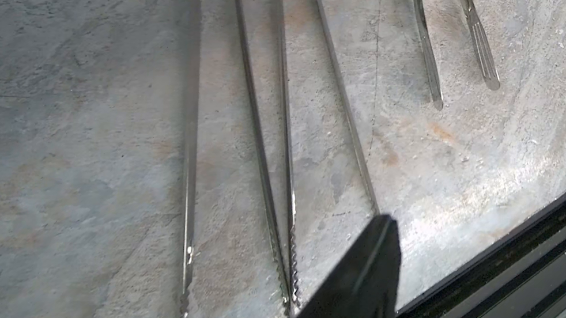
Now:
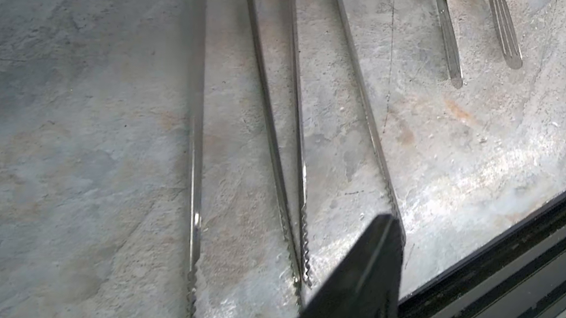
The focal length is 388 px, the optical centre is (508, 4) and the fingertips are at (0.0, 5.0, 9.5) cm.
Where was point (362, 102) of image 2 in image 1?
[349, 126]
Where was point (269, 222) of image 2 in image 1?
[259, 244]
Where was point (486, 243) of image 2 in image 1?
[470, 260]
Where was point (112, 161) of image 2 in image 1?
[109, 190]
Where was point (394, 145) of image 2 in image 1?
[379, 166]
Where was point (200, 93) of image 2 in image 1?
[194, 122]
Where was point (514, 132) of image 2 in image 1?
[495, 151]
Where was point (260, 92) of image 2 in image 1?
[251, 120]
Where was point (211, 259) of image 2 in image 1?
[202, 282]
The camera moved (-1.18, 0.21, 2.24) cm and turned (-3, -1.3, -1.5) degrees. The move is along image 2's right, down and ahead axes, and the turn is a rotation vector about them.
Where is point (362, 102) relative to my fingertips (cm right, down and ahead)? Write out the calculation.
In image 1: (349, 126)
Lens distortion: small
With the camera's turn undone = (349, 126) rotated by (3, 1.3, 1.5) degrees = (359, 99)
Parallax in x = 359 - 362 = -3 px, too small to triangulate
Depth ~ 27.3 cm
Right of the camera ~ -10.2 cm
Down from the camera ~ 6.4 cm
Offset = (right, down, depth) - fingertips = (-10.2, 6.4, 27.3) - (0.0, 5.0, 9.5) = (-10.2, 1.4, 17.8) cm
Between the fingers? no
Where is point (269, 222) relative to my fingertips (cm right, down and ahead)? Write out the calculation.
In image 1: (259, 244)
Lens distortion: small, but non-square pixels can throw off triangulation
Depth ~ 24.1 cm
Right of the camera ~ -14.9 cm
Down from the camera ~ 12.7 cm
Offset = (right, down, depth) - fingertips = (-14.9, 12.7, 24.1) - (0.0, 5.0, 9.5) = (-14.9, 7.7, 14.6) cm
Between the fingers? no
